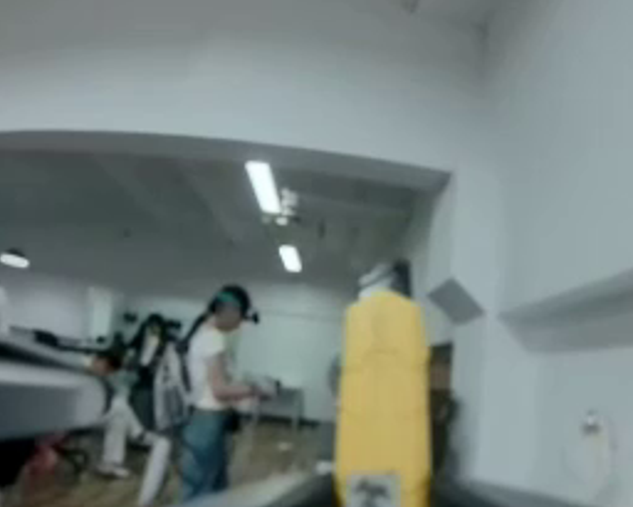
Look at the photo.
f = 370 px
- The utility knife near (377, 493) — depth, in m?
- 0.09 meters
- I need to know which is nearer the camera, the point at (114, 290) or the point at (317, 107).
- The point at (317, 107)
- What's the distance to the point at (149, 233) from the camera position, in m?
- 6.95 meters
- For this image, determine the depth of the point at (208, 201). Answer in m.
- 5.23 meters
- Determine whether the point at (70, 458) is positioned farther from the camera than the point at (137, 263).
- No
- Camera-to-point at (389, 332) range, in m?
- 0.12 meters
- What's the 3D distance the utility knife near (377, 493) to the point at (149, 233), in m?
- 7.58 meters
